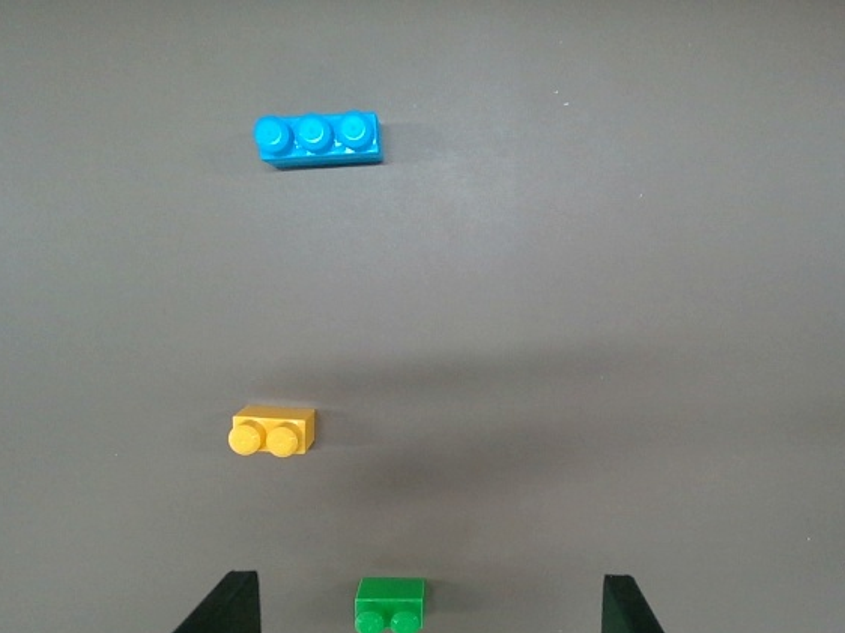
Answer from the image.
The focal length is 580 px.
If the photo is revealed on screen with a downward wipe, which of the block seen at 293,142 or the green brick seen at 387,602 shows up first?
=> the block
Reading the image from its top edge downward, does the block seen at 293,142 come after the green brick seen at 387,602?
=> no
